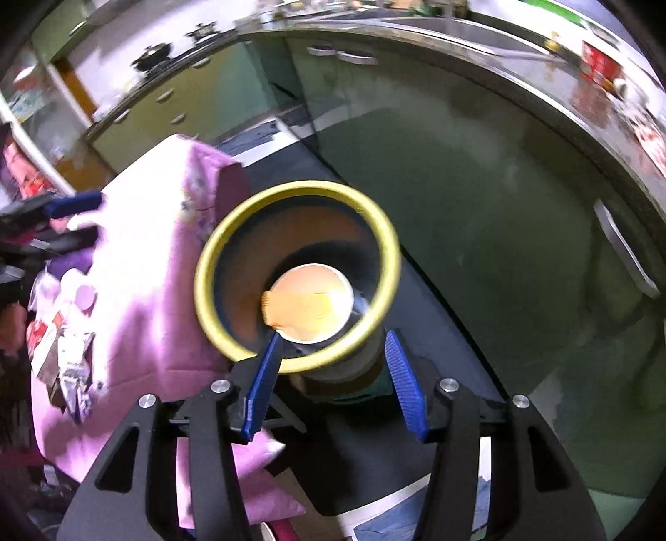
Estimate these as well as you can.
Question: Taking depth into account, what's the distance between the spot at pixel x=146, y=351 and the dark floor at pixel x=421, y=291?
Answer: 86.1 centimeters

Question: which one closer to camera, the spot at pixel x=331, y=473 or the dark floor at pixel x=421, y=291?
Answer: the spot at pixel x=331, y=473

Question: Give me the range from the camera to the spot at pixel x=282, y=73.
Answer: 92.0 centimeters

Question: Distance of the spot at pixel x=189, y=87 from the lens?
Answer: 115.8 centimeters

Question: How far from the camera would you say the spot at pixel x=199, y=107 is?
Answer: 131.2 centimeters

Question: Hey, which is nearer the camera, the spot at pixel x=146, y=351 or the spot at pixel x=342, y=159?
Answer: the spot at pixel x=146, y=351

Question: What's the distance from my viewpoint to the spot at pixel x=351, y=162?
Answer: 90.0 centimeters

